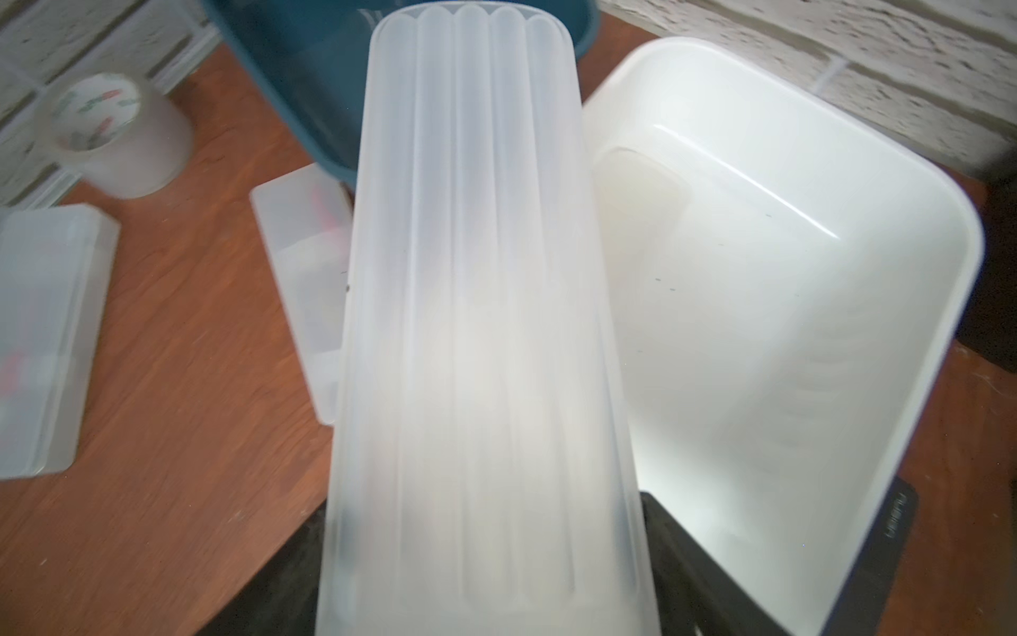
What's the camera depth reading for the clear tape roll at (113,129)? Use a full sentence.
The camera sees the clear tape roll at (113,129) at a depth of 333 millimetres.
